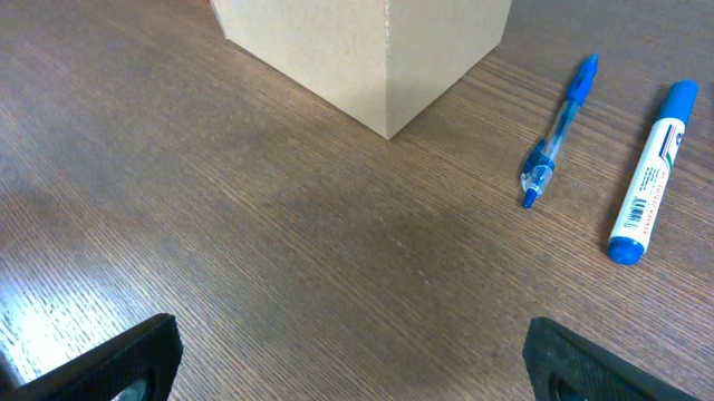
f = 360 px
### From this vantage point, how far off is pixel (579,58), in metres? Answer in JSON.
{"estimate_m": 0.269}

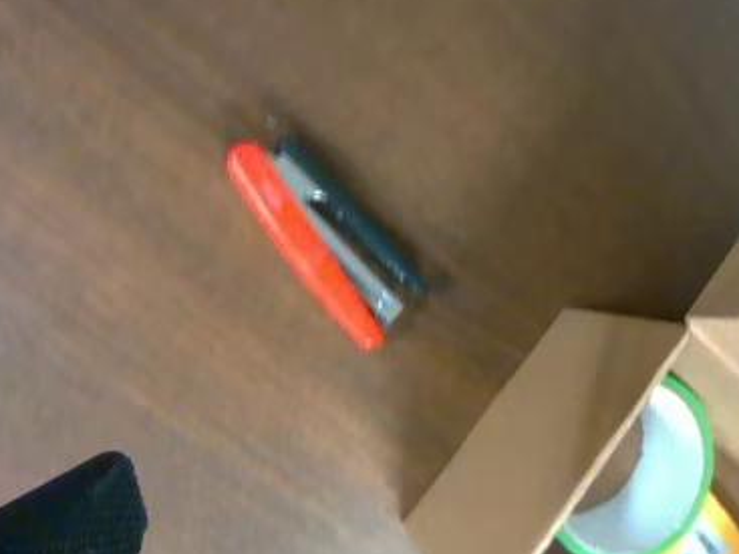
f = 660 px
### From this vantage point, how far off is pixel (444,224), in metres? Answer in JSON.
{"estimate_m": 0.316}

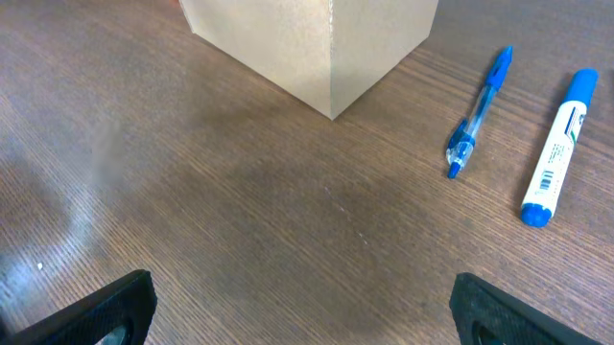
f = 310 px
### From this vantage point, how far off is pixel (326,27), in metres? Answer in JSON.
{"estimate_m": 0.175}

